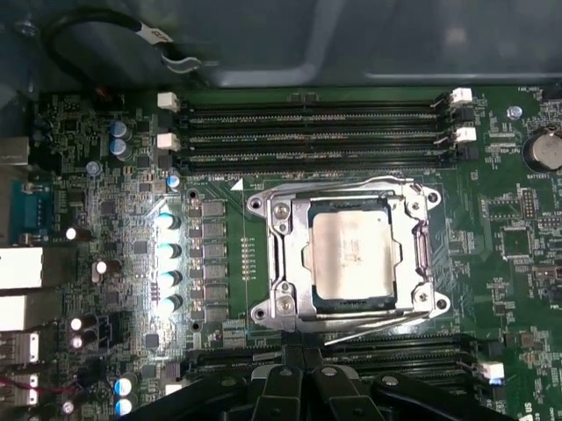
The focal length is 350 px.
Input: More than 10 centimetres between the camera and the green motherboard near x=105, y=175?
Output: yes
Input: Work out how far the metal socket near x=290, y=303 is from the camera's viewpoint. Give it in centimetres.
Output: 17
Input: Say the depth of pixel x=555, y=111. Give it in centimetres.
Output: 20
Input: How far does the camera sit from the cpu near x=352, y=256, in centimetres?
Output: 17
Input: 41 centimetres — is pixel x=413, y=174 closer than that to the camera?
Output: yes
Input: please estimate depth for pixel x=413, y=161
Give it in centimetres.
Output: 19
